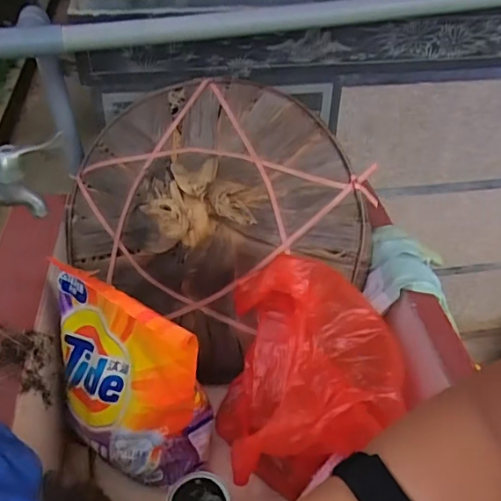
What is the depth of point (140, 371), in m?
0.581
